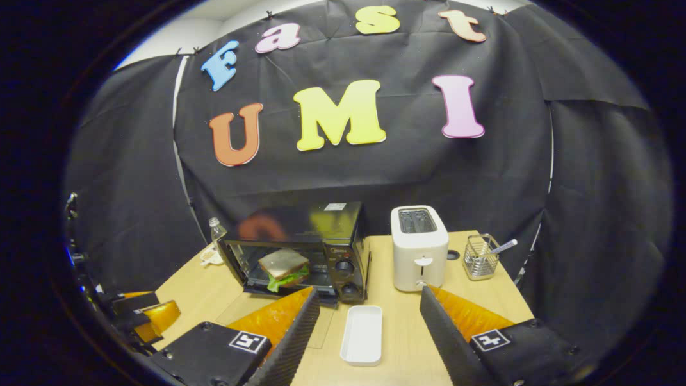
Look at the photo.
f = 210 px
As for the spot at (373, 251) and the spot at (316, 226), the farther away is the spot at (373, 251).
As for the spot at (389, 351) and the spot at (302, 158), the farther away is the spot at (302, 158).
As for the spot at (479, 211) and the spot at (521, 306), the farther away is the spot at (479, 211).
